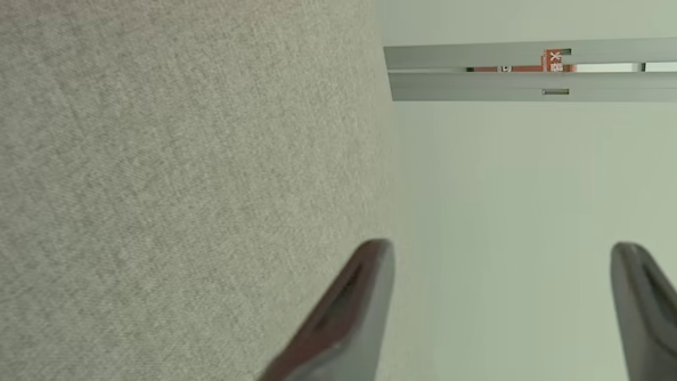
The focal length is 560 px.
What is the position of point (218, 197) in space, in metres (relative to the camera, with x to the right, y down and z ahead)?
(-0.042, 0.003, 0.220)

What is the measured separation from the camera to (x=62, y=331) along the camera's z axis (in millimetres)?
166

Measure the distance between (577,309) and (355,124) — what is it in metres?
0.662

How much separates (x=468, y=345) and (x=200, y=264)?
819mm

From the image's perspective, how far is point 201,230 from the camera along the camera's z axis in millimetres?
212

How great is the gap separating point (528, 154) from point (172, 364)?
0.639 metres

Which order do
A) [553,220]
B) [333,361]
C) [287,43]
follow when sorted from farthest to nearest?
1. [553,220]
2. [287,43]
3. [333,361]

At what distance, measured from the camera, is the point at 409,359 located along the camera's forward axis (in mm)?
436

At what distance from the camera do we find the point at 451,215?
83.3 centimetres

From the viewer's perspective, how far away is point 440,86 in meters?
0.749

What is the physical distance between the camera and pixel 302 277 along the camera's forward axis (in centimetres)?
27.4

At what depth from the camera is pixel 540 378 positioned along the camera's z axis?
0.925 m

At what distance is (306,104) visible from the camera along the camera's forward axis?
0.280 metres

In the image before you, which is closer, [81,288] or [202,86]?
[81,288]

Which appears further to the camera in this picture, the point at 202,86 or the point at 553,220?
the point at 553,220

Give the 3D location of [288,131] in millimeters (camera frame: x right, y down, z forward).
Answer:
(-21, -26, 263)

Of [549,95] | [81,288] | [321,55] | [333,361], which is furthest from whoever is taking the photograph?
[549,95]

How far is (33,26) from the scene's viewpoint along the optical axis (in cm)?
15.9

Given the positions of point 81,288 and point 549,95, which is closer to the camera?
point 81,288

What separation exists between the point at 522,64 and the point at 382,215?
41.9 cm

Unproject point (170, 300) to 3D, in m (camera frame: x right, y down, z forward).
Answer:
(-0.054, 0.036, 0.199)

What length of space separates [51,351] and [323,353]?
0.112m
